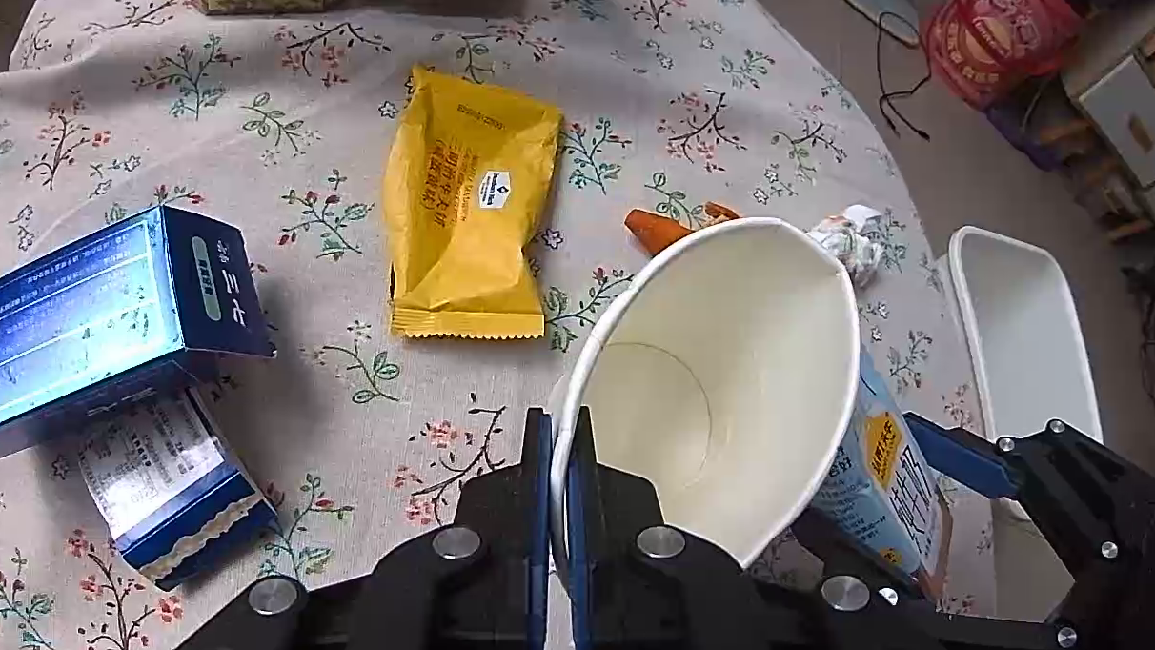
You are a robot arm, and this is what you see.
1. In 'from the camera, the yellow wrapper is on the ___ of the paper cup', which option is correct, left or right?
left
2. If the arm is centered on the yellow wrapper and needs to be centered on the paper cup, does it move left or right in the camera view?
right
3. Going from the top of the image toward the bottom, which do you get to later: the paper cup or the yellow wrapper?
the paper cup
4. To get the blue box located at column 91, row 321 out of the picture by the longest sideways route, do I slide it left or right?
right
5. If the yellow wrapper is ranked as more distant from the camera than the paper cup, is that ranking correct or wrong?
correct
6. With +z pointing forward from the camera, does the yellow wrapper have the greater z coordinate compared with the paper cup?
yes
